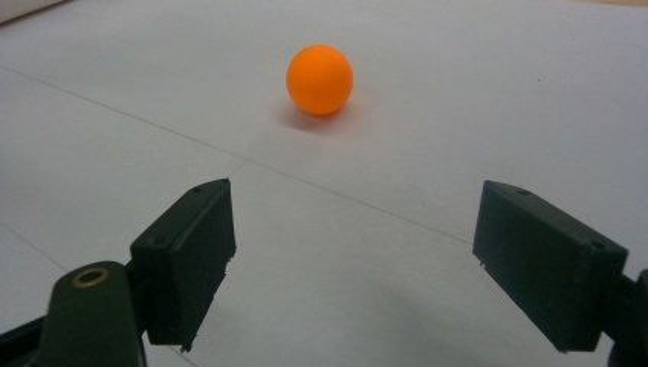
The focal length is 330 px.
[INFO] depth reading for pixel x=225, y=211 (inches): 3.6
[INFO] depth to pixel x=155, y=320 (inches): 2.7
[INFO] pixel x=107, y=272 distance to camera (inches): 2.5
